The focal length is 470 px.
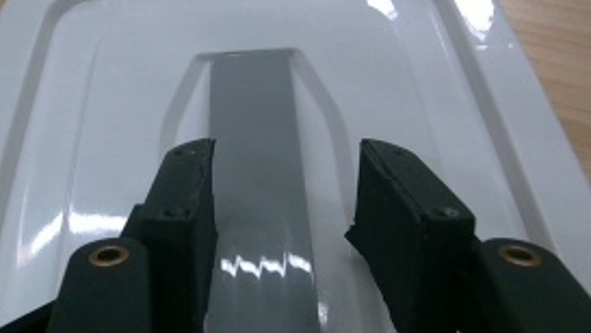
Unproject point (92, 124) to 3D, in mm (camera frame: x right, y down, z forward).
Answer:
(-60, -12, 133)

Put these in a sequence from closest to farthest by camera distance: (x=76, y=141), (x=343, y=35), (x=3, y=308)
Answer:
(x=3, y=308)
(x=76, y=141)
(x=343, y=35)

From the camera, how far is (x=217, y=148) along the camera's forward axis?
4.46 inches

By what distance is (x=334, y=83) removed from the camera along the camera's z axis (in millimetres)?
151

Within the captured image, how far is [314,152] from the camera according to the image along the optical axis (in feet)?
0.413

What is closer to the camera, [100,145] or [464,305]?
[464,305]

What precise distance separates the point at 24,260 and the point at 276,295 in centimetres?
6.7

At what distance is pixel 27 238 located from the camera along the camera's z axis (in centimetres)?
11.5

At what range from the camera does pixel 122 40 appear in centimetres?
14.9

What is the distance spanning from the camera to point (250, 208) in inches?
4.02

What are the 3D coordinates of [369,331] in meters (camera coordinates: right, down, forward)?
(0.015, 0.035, 0.102)

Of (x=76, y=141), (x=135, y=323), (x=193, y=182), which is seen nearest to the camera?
(x=135, y=323)

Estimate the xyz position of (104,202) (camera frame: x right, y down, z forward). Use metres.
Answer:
(-0.050, 0.009, 0.120)

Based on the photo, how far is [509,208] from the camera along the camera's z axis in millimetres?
135

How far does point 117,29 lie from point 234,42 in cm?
4.0

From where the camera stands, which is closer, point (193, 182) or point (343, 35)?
point (193, 182)

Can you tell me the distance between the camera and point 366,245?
9.3cm

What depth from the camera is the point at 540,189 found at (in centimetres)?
13.3

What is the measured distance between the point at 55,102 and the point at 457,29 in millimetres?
133

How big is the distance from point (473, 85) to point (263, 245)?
0.309 ft

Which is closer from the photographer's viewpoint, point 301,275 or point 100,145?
point 301,275

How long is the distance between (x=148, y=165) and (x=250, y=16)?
0.231ft

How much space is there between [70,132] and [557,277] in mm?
122
